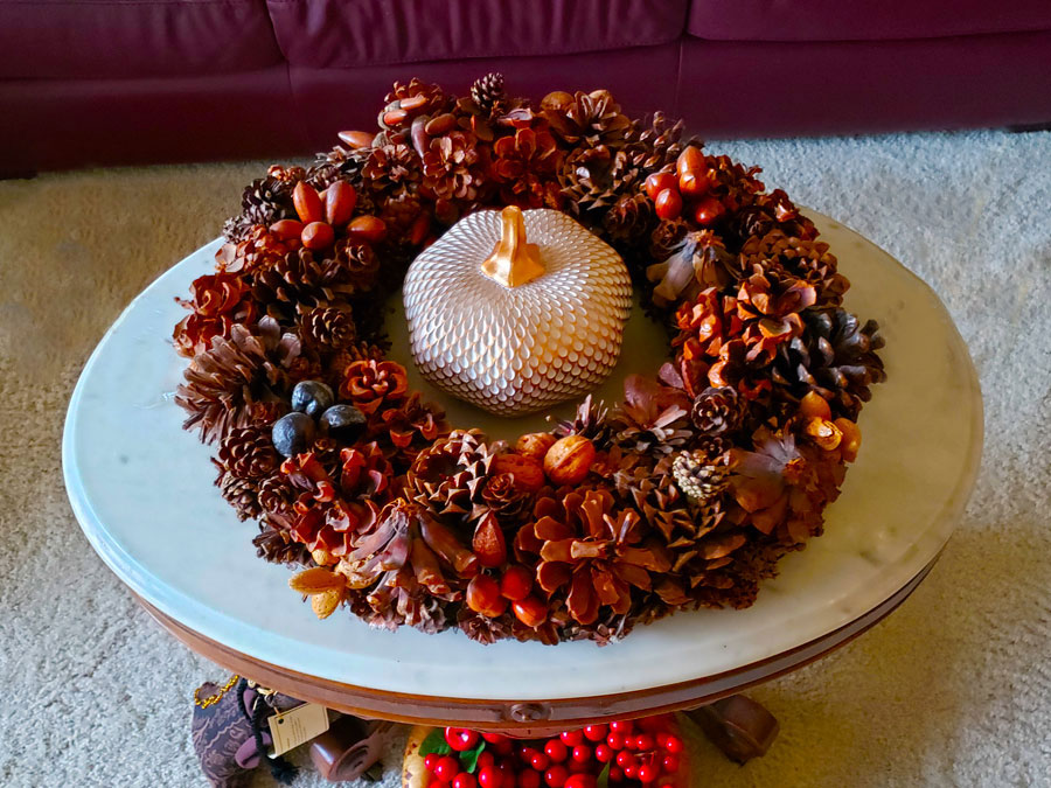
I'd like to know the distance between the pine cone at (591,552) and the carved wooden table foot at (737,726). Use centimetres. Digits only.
44.7

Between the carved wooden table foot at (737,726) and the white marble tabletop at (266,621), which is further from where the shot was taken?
carved wooden table foot

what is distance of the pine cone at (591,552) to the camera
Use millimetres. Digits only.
901

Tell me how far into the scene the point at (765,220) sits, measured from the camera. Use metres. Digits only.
1.093

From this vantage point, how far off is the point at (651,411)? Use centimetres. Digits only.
98.7

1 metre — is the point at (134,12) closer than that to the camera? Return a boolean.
False

